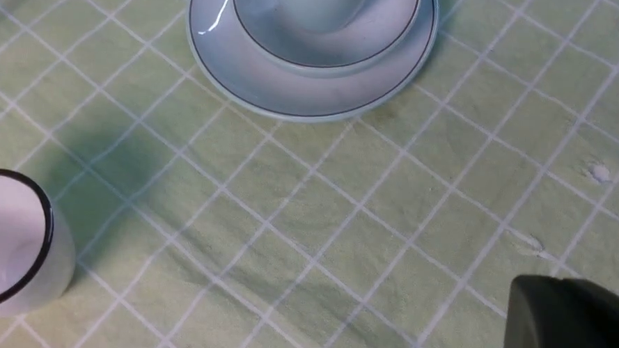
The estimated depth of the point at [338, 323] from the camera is 383 millimetres.
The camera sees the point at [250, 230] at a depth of 409 millimetres.
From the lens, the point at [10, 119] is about 445 millimetres away.
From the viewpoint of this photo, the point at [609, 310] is 101 millimetres away.
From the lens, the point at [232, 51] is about 445 millimetres away.
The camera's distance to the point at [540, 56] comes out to 448 millimetres.
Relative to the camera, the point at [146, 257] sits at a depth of 403 millimetres.
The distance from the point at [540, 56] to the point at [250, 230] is 240 millimetres.
